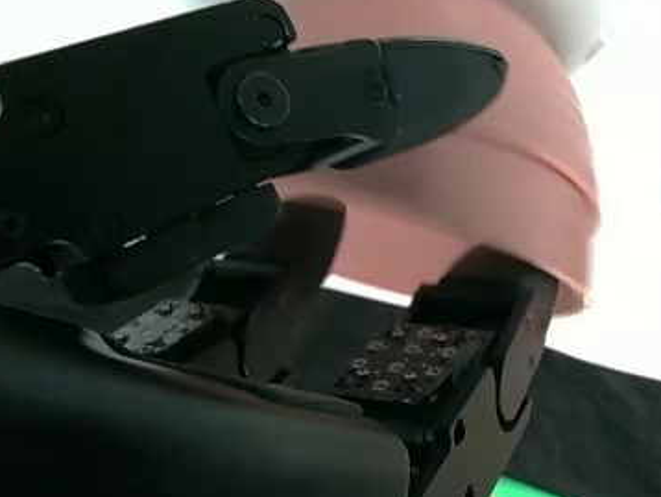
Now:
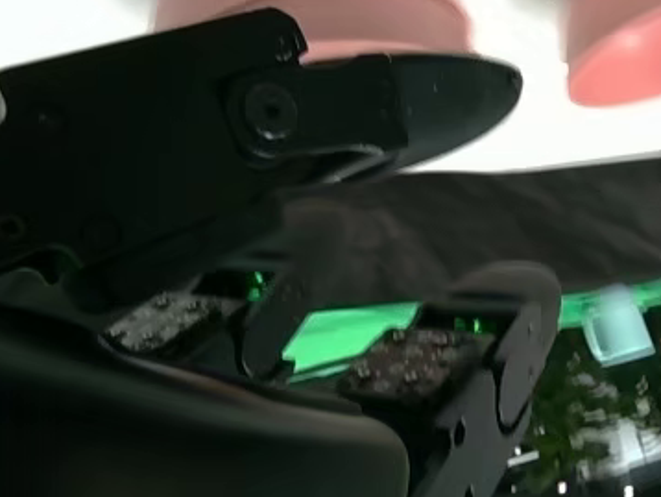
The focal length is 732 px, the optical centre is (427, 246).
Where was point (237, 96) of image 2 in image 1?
on the gripper
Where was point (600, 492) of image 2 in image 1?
out of view
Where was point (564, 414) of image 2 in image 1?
out of view
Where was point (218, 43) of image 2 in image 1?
on the gripper
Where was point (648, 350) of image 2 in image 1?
out of view
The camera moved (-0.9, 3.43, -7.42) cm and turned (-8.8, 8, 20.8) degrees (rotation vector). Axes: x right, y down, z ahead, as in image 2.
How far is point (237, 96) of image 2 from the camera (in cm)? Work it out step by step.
Match in image 1: it moves with the camera, so can't triangulate
Estimated depth ≈ 8.5 cm
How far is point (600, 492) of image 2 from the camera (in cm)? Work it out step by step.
Match in image 1: out of view, so can't triangulate
Estimated depth ≈ 424.1 cm
